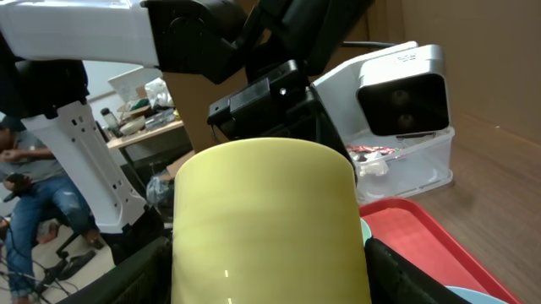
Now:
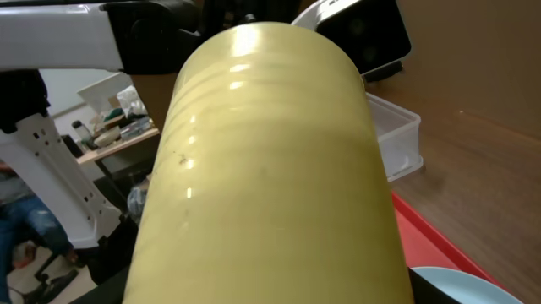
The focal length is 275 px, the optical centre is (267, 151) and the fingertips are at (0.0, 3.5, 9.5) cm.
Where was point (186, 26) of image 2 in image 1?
[225, 33]
